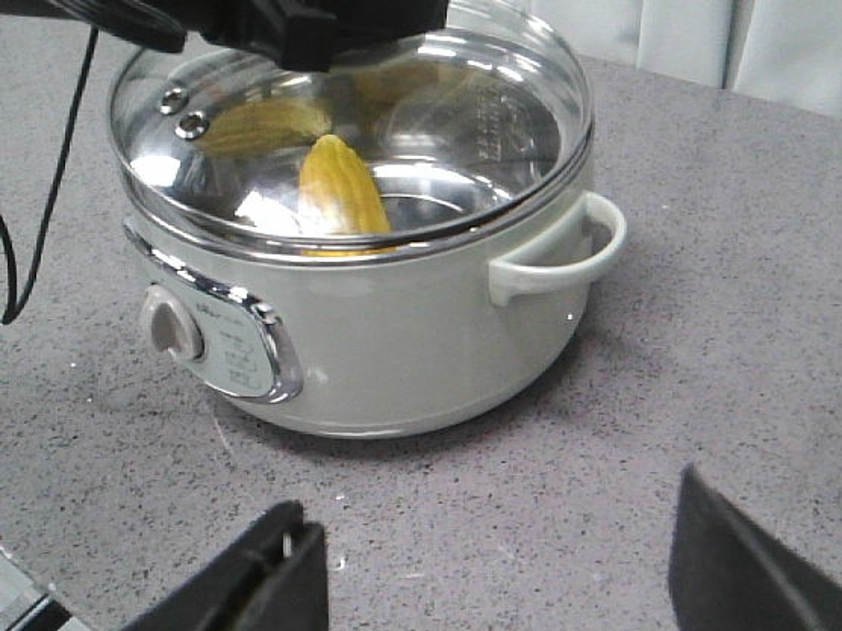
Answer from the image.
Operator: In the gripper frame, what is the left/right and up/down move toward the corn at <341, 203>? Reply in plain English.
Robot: The planar move that aligns the end effector with the corn at <341, 203> is 80 mm to the left and 1 mm up.
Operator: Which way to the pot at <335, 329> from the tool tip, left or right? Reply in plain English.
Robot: For alignment with the pot at <335, 329>, the direction of travel is left.
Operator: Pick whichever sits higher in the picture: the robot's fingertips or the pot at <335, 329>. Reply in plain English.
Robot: The pot at <335, 329> is higher in the picture.
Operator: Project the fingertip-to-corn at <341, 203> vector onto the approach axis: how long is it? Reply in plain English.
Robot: Only counting the approach direction, the corn at <341, 203> is forward of the fingertip plane by 306 mm.
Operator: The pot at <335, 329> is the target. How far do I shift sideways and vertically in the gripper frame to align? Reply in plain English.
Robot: The sideways and vertical offset from the gripper's axis to the pot at <335, 329> is 67 mm to the left and 36 mm down.
